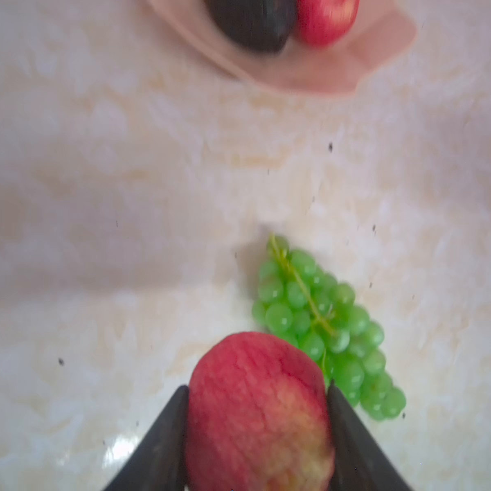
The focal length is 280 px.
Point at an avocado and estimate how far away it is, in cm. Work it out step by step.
Position in the image: (256, 23)
Edges: (218, 26), (293, 26)
Size in the image = 293 - 218 = 75 px
True size ~ 5.9 cm
Distance = focal length * true size / size in the image = 280 * 5.9 / 75 = 22.0 cm
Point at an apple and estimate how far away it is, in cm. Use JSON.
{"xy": [259, 432], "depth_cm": 7.4}
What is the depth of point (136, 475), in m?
0.060
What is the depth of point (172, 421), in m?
0.076
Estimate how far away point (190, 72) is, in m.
0.226
